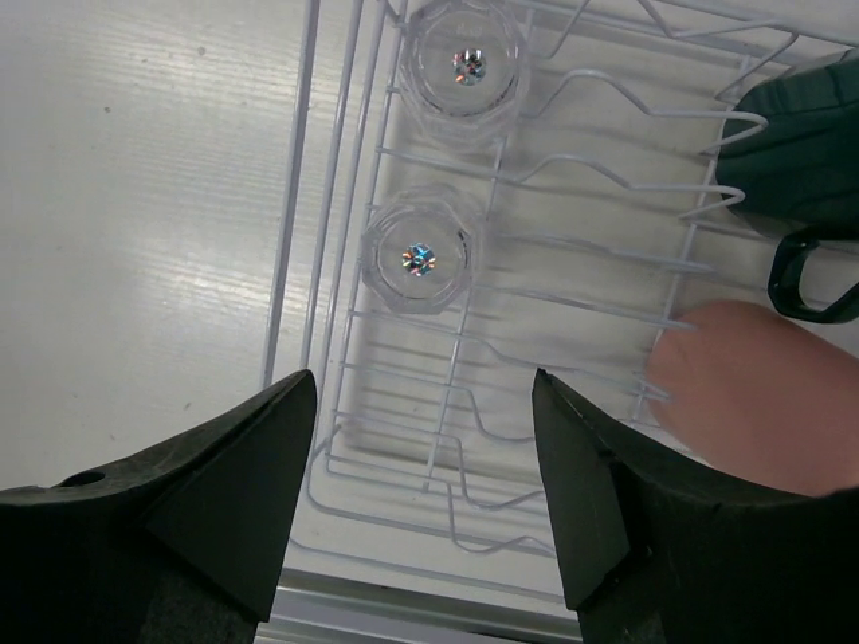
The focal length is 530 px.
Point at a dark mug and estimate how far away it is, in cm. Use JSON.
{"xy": [795, 168], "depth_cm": 21.2}
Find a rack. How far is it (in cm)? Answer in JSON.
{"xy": [612, 231], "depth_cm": 29.9}
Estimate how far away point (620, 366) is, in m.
0.320
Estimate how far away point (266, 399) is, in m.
0.119
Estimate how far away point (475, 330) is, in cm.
31.7
